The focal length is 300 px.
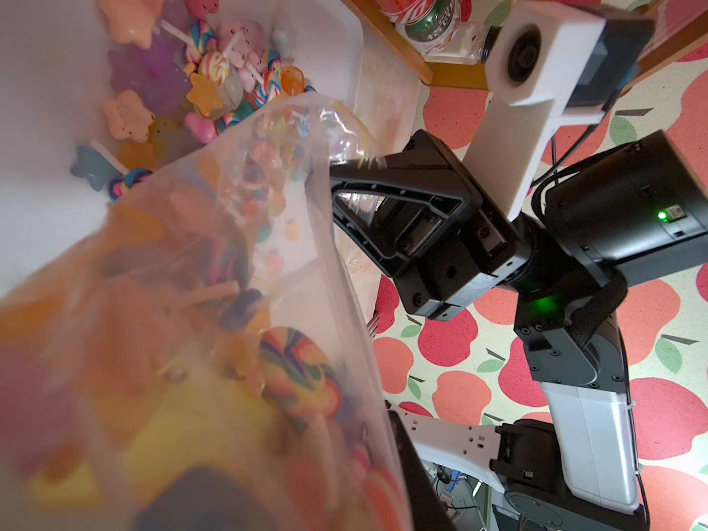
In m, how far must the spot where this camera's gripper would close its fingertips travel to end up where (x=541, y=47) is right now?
0.148

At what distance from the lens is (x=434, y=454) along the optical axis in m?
0.471

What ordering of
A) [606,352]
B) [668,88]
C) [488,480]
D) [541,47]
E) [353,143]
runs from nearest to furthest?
[541,47]
[353,143]
[606,352]
[488,480]
[668,88]

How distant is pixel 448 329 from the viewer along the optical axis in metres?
0.814

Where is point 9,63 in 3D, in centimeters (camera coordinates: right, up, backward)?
(-13.9, 7.6, -10.3)

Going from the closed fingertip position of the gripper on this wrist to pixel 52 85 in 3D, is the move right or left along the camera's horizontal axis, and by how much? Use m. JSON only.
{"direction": "left", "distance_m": 0.123}

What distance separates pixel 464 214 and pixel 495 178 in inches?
1.02

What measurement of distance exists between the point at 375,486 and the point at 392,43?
1.420 ft

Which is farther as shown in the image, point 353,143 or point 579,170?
point 579,170

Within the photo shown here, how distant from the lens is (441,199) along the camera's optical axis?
0.156m

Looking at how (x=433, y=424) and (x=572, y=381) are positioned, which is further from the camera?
(x=433, y=424)

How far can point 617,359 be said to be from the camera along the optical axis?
22.5cm

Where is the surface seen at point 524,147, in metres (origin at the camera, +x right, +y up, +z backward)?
(0.077, 0.051, -0.145)

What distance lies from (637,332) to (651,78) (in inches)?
16.76

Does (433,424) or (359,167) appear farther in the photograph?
(433,424)

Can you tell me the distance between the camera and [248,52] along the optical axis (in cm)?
19.1

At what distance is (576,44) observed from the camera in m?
0.116

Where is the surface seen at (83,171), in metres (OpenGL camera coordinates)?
(-0.137, 0.045, -0.134)

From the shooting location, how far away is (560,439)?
0.949ft

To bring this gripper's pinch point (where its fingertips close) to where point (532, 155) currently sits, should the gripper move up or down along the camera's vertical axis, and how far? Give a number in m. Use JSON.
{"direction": "up", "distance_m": 0.095}

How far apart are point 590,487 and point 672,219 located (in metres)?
0.265

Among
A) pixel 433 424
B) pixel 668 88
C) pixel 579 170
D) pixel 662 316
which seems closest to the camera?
pixel 579 170

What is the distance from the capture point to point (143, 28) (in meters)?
0.139

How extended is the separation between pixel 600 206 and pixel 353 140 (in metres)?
0.143

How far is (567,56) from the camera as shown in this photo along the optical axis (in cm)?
11.7

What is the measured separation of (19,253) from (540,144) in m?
0.242

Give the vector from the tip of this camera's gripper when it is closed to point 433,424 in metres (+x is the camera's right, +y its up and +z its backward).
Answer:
(0.134, -0.188, -0.401)
